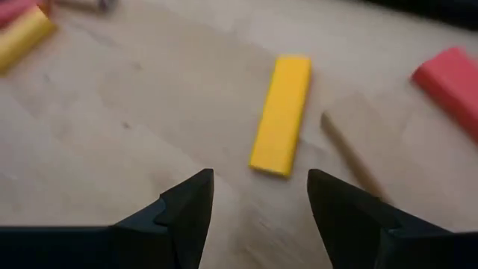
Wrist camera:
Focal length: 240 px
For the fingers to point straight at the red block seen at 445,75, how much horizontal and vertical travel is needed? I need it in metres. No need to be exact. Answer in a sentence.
Adjust 0.10 m right and 0.04 m up.
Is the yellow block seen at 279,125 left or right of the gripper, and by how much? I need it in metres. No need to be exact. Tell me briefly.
Looks like 0.01 m right.
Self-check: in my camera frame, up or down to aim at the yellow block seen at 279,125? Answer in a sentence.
Head up to aim at the yellow block seen at 279,125.
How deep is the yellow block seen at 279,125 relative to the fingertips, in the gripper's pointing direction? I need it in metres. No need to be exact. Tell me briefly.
Approx. 0.03 m.
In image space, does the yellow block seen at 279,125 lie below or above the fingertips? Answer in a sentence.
The yellow block seen at 279,125 appears above the fingertips in the shot.
